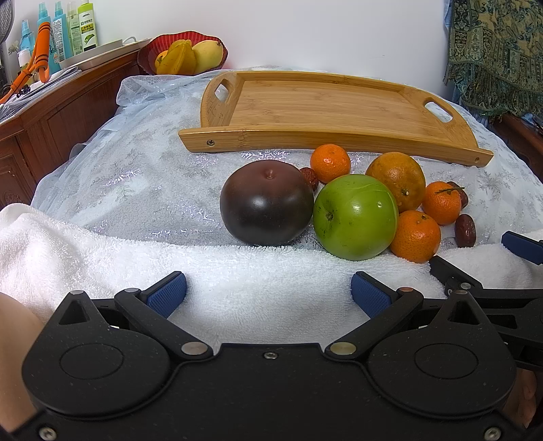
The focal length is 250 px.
If a vertical line swept across the image from left to right, which would it hit last: the green apple or the dark plum-coloured fruit @ (266, 202)?
(A) the green apple
(B) the dark plum-coloured fruit

(A) the green apple

If this image were split down the middle into two tiles, which tile would lack the green apple, left or right?
(A) left
(B) right

(A) left

